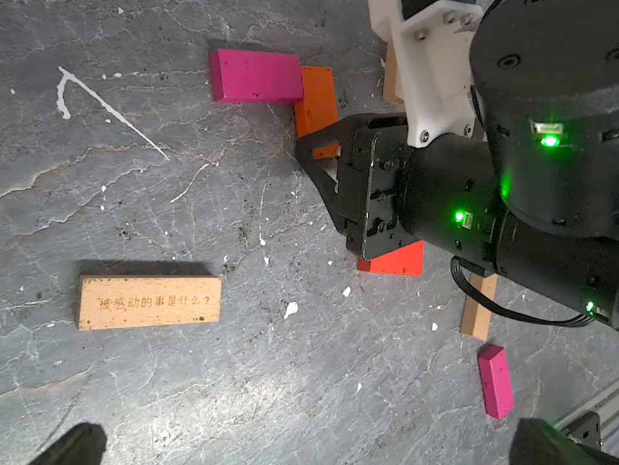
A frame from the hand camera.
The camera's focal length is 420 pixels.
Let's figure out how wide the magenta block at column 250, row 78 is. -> About 3.0 cm, judging by the image.
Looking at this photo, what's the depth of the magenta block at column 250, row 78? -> Estimated at 26.9 cm.
